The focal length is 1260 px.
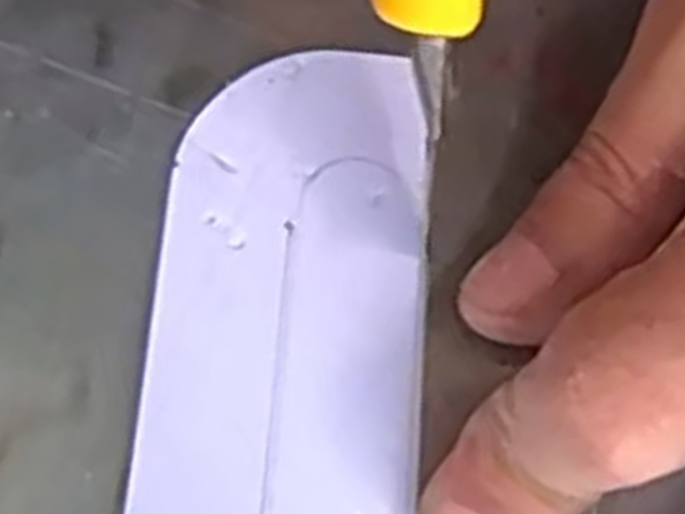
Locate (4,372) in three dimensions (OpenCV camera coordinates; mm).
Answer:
(-54, 18, 199)

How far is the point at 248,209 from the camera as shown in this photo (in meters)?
0.205

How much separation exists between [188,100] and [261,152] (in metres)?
0.017

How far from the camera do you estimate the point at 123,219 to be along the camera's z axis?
8.16 inches

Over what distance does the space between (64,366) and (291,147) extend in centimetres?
5.1

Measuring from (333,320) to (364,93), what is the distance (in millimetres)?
40

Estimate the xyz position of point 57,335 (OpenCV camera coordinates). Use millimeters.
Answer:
(-46, 13, 202)

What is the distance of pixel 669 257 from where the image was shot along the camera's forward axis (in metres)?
0.168

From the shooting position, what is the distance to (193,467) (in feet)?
0.631

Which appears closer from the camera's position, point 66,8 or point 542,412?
point 542,412

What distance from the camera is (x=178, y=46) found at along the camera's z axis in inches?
8.60

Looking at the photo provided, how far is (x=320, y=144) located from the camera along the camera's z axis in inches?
8.23

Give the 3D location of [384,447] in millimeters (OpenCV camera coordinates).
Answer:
(6, 28, 194)

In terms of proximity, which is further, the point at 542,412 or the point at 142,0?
the point at 142,0

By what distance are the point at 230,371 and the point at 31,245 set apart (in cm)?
4.0

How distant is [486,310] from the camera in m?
0.189

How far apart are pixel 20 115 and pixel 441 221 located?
74 mm

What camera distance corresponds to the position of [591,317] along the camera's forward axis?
0.538 ft

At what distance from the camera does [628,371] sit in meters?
0.157

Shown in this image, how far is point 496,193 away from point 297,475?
5.5 centimetres
